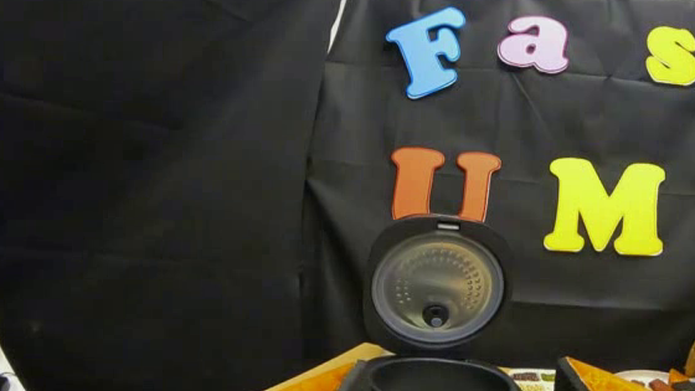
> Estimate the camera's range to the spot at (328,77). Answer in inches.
54.0
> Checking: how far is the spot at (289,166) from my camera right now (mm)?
1260
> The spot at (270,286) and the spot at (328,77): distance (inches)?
32.2
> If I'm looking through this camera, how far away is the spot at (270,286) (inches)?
46.9
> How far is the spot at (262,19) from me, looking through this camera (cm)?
112.4
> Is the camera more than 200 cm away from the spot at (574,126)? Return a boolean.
false
